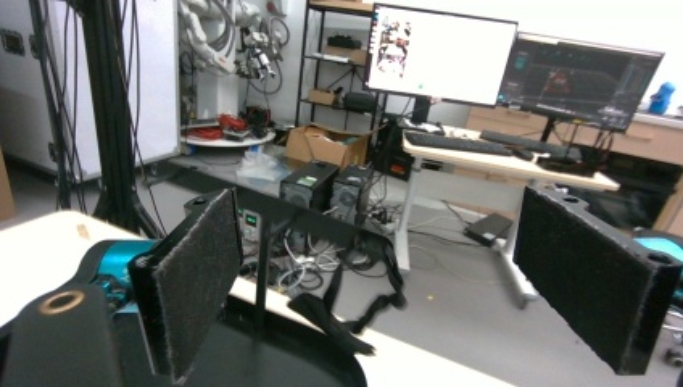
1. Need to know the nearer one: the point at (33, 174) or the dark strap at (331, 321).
the dark strap at (331, 321)
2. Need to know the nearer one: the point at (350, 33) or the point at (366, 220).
the point at (366, 220)
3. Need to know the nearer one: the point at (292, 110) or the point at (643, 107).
the point at (643, 107)
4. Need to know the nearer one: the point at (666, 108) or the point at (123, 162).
the point at (123, 162)
